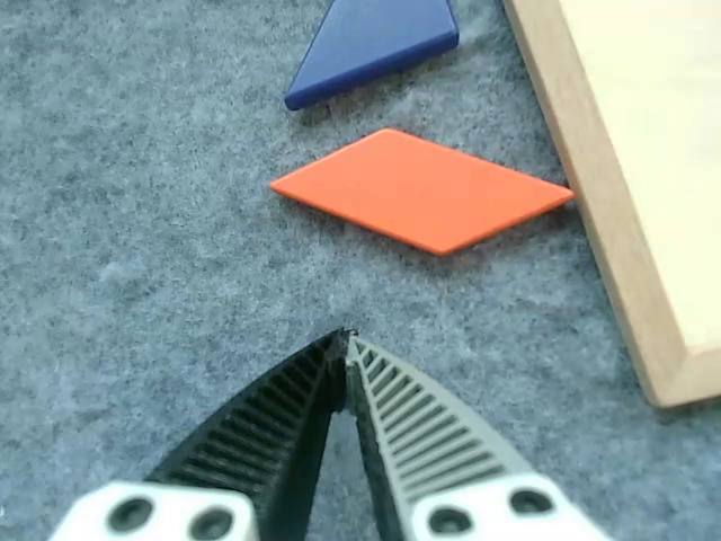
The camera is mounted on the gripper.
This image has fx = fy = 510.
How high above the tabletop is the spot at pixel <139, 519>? ~2.5 inches.
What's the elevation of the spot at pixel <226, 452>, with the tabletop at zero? ~1.9 inches.
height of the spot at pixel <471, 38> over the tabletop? ~0.0 inches.
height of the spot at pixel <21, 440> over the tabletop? ~0.0 inches.
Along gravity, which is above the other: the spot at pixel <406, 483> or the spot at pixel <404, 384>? The spot at pixel <406, 483>.
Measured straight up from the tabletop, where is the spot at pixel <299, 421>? ~1.5 inches.
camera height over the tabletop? ~5.2 inches.
